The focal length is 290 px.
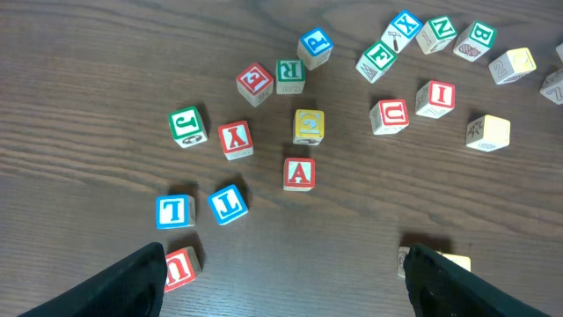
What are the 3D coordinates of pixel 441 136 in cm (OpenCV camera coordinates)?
(18.9, -2.7, 34.1)

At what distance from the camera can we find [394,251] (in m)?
0.31

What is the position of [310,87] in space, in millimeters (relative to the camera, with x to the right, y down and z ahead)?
(32, -85, 343)

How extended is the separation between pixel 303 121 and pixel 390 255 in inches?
6.74

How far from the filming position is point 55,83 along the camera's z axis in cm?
32.4

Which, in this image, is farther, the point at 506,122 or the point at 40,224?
the point at 506,122

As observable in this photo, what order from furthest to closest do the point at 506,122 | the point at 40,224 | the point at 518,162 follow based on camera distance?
the point at 518,162, the point at 506,122, the point at 40,224

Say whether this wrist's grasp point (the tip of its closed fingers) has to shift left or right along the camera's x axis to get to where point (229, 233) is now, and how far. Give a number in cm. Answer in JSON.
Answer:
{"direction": "left", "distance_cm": 5.6}

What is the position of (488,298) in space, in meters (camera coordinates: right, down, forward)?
(0.044, 0.030, 0.061)

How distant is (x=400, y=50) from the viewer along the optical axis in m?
0.36

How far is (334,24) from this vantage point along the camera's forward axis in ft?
1.20

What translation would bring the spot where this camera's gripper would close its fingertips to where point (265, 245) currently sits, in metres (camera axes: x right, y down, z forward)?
(-0.018, 0.057, 0.204)

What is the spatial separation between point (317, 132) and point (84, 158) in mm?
252

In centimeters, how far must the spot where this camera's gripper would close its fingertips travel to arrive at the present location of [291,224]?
21.4

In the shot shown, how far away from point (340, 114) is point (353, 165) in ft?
0.20

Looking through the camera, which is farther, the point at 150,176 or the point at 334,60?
the point at 334,60

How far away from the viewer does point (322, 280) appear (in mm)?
296

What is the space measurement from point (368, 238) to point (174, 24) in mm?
341

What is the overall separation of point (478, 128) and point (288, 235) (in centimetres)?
24.6

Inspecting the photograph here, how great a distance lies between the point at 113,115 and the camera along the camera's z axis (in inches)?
12.59

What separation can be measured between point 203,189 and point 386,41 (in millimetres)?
287

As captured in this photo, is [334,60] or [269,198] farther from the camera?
[334,60]

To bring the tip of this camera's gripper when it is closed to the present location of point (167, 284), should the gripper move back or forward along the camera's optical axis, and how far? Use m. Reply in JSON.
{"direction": "forward", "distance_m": 0.162}

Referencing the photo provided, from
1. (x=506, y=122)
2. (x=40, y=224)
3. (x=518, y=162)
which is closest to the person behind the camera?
(x=40, y=224)

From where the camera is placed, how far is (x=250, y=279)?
291mm

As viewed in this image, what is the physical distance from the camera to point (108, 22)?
346 mm

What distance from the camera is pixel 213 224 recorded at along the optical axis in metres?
0.30
